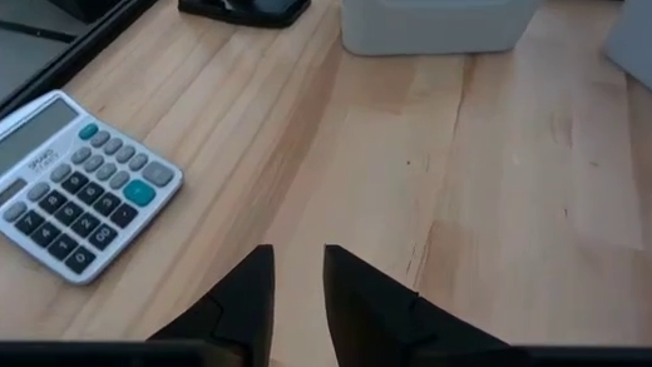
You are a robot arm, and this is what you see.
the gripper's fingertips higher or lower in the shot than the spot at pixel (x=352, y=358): Higher.
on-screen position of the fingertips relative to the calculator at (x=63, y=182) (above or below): Below.
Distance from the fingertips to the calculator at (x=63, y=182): 26.7 centimeters.
